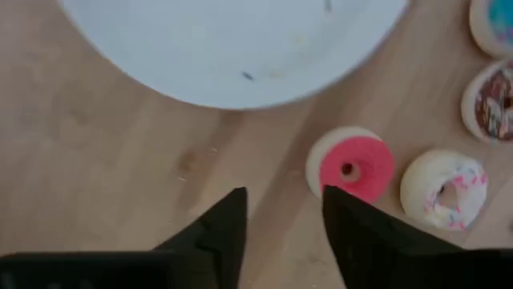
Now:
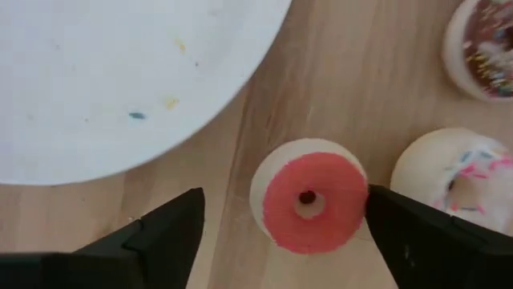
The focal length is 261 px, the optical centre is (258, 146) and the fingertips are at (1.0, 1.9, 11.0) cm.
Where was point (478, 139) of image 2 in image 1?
[469, 161]
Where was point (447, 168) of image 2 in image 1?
[445, 173]
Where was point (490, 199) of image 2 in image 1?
[467, 203]
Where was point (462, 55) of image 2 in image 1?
[475, 104]
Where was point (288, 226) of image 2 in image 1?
[334, 183]
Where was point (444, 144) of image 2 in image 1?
[446, 157]
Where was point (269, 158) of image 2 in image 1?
[329, 134]
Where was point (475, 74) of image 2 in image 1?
[480, 118]
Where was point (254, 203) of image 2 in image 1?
[311, 161]
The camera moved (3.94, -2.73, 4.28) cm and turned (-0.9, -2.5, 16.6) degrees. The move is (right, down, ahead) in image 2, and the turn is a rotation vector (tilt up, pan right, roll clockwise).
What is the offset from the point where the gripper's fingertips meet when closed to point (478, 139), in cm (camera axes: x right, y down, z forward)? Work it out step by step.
Same point in image 1: (469, 161)
Lens distortion: small
With the camera's turn undone = (469, 161) rotated by (0.9, 2.5, -16.6) degrees = (483, 93)
Disparity in y = 93 - 139 = -46 px
Pixels from centre = 93 - 146 = -53 px
Depth = (focal length × move down - pixels from centre × move ahead) / disparity = (261 × (-2.73) - (-53) × 4.28) / (-46) = (-712.53 - (-226.84)) / (-46) = -485.69 / (-46) = 10.6 cm
Right of the camera ≈ 9.1 cm
Down from the camera ≈ -0.3 cm
Offset = (right, down, depth) - fingertips = (9.1, -0.3, 10.6) - (1.0, 1.9, 11.0) = (8.1, -2.2, -0.4) cm
Would the fingertips close on that exact spot? no
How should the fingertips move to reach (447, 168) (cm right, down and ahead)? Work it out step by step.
Same point in image 1: (445, 173)
Lens distortion: small
With the camera's turn undone = (445, 173) rotated by (0.9, 2.5, -16.6) degrees = (462, 112)
Disparity in y = 112 - 168 = -56 px
Pixels from centre = 112 - 146 = -34 px
Depth = (focal length × move down - pixels from centre × move ahead) / disparity = (261 × (-2.73) - (-34) × 4.28) / (-56) = (-712.53 - (-145.52)) / (-56) = -567.01 / (-56) = 10.1 cm
Right of the camera = (x - centre x) × depth / focal length = (447 - 258) × 10.1 / 261 = 7.3 cm
Down from the camera = (y - centre y) × depth / focal length = (168 - 146) × 10.1 / 261 = 0.9 cm
Offset = (right, down, depth) - fingertips = (7.3, 0.9, 10.1) - (1.0, 1.9, 11.0) = (6.3, -1.0, -0.9) cm
Would the fingertips close on that exact spot? no
